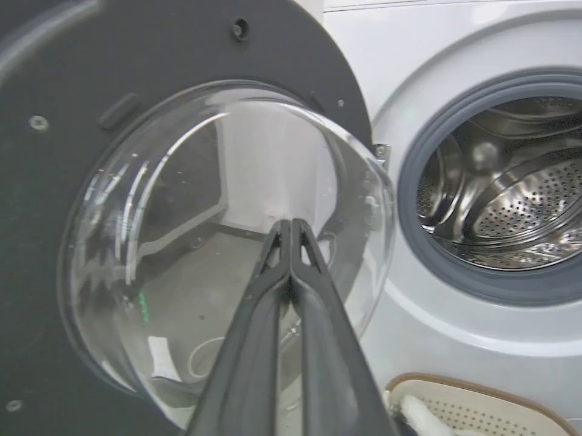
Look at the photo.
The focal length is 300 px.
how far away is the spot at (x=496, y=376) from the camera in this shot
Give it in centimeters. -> 48.2 cm
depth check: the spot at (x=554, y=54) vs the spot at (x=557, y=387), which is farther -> the spot at (x=557, y=387)
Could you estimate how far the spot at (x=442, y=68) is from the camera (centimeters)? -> 37.3 cm
